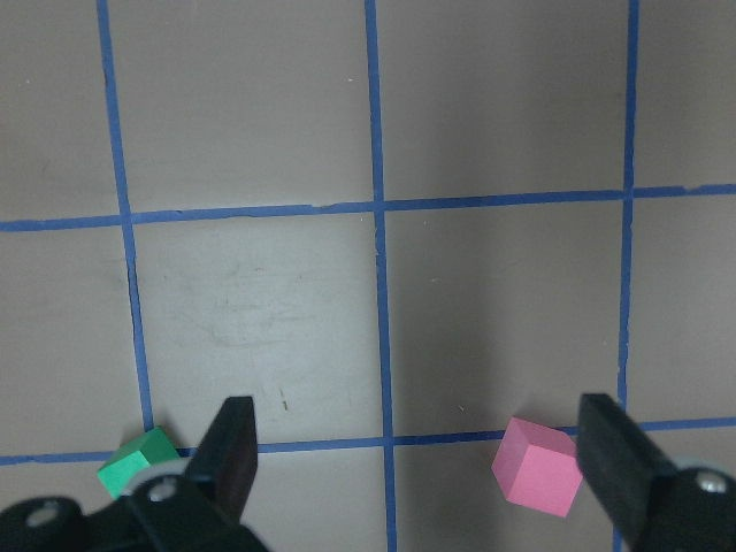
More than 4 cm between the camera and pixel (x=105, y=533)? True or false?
true
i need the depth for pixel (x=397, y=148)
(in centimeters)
approximately 50.1 cm
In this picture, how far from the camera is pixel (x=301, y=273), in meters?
approximately 0.517 m
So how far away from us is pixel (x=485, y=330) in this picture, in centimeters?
approximately 53.1 cm
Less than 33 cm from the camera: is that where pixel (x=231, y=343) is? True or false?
false
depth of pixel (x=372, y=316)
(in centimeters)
approximately 52.6 cm
